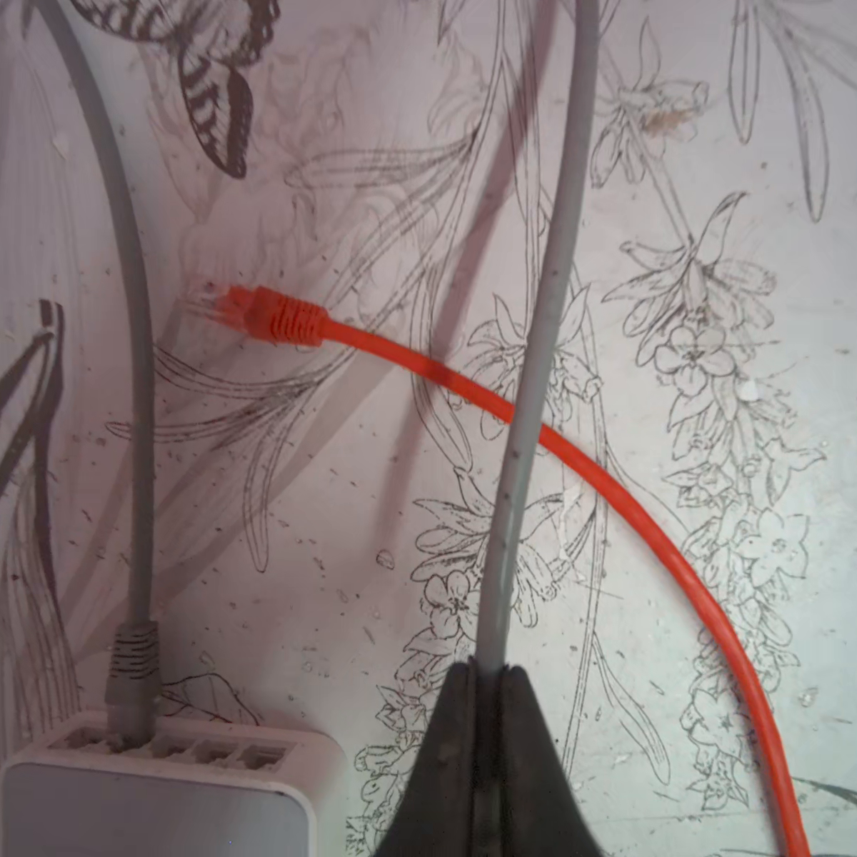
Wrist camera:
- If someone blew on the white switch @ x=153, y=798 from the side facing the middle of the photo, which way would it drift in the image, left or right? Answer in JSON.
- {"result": "left"}
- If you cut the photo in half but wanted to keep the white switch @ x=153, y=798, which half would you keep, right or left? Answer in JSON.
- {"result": "left"}
